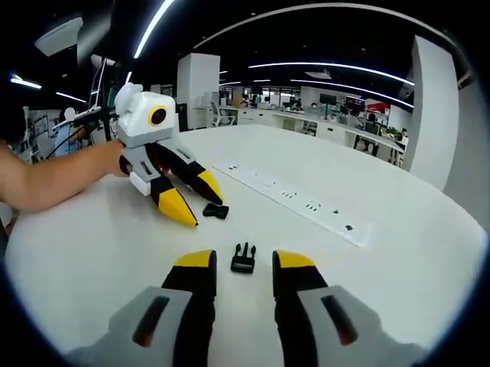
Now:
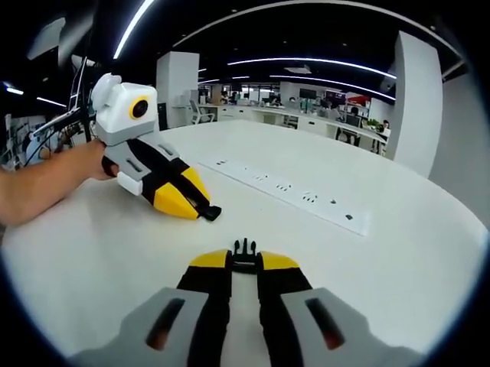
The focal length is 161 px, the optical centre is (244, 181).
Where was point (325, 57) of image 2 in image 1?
[344, 62]
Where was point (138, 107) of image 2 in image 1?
[157, 114]
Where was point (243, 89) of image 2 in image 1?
[264, 93]
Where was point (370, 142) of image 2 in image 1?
[389, 151]
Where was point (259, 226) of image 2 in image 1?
[262, 231]
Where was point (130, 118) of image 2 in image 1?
[149, 124]
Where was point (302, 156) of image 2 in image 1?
[314, 164]
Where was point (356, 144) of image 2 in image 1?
[374, 152]
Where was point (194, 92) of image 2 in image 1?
[215, 94]
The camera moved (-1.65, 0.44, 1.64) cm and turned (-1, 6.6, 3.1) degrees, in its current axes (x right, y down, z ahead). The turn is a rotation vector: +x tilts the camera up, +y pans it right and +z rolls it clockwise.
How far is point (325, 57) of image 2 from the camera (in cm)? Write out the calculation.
Same point in image 1: (344, 62)
Lens distortion: too large to triangulate
Depth ≈ 298.1 cm
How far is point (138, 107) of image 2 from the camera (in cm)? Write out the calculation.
Same point in image 1: (157, 114)
Lens distortion: too large to triangulate
Depth ≈ 13.6 cm
